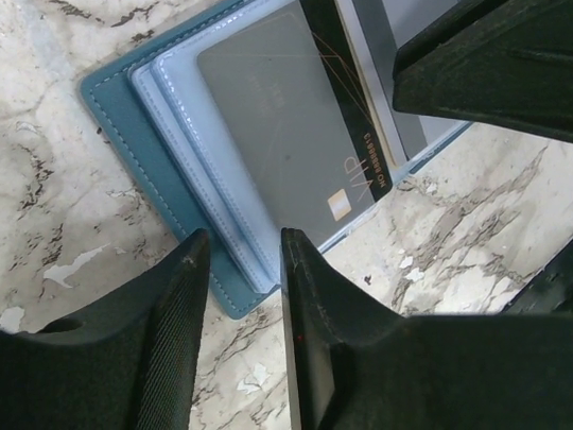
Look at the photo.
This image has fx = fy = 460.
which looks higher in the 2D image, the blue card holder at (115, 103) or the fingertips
the blue card holder at (115, 103)

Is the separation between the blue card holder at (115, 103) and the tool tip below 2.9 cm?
no

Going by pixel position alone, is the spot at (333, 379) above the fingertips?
no

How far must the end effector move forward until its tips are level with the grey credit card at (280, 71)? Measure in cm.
4.4 cm

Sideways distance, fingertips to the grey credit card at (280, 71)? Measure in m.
right 0.012 m

